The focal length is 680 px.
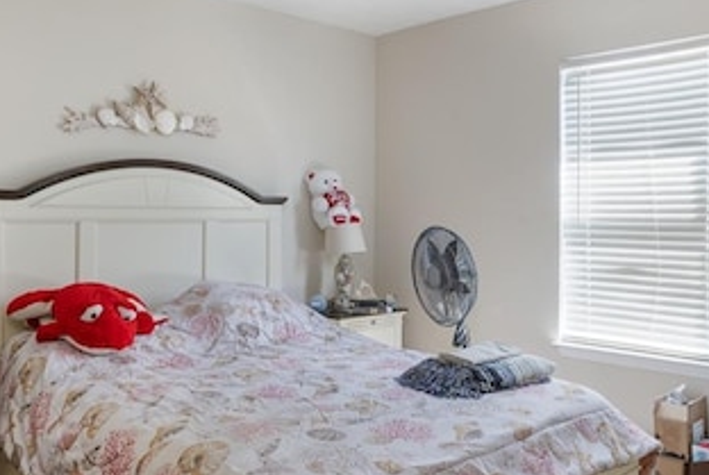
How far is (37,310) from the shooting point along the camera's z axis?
3.13 meters

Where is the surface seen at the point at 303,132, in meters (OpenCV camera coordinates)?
(-0.33, -0.69, 4.42)

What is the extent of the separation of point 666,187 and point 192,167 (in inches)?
98.2

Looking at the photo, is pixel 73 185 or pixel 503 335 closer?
pixel 73 185

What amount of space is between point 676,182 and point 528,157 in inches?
33.1

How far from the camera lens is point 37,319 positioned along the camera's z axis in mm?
3146

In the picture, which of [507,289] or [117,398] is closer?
[117,398]

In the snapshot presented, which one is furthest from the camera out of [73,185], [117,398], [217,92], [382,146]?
[382,146]

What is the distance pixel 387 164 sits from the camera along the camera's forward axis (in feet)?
15.7

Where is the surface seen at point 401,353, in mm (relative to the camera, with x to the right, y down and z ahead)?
(212, 521, 3137)

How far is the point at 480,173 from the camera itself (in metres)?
4.20

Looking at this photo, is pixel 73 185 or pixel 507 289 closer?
pixel 73 185

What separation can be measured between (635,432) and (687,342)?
1.11m

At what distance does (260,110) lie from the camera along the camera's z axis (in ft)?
13.7

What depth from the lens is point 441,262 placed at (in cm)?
288

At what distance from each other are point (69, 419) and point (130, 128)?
173 centimetres

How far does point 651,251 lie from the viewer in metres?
3.51

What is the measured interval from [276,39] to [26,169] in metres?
1.72

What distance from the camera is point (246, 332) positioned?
326 cm

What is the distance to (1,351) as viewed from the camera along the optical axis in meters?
3.13

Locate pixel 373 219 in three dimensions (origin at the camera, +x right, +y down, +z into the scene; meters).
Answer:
(0.14, -0.14, 4.86)

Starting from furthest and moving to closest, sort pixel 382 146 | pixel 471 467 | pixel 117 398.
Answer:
1. pixel 382 146
2. pixel 117 398
3. pixel 471 467

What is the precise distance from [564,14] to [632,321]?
1715mm
